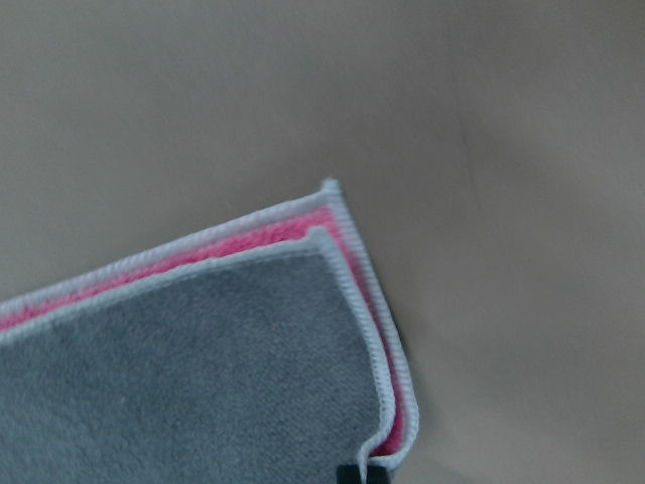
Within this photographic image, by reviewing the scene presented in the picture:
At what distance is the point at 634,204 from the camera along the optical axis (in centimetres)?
15.5

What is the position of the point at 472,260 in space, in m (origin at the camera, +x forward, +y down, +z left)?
(0.167, 0.007, -0.054)

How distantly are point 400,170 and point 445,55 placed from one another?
39mm

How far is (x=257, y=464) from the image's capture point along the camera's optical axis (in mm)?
177

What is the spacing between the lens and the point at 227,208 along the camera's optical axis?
0.565 ft

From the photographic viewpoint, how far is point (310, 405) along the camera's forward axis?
0.175 meters

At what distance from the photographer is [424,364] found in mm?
180

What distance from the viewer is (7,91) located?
0.555ft

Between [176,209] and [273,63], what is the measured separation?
0.064 metres

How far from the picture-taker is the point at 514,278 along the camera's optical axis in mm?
167

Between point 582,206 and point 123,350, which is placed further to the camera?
point 123,350

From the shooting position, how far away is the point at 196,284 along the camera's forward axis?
0.176 m

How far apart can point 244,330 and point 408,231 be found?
0.072m

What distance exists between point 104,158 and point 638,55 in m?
0.183

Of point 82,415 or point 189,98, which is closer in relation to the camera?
point 189,98

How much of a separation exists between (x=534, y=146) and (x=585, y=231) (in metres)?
0.035

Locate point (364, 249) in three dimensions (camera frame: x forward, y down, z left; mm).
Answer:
(170, 3, -15)

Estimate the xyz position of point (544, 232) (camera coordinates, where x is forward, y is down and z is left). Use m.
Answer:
(0.161, -0.003, -0.077)

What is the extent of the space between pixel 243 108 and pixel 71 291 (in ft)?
0.332

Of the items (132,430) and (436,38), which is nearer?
(436,38)

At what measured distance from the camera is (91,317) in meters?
0.180
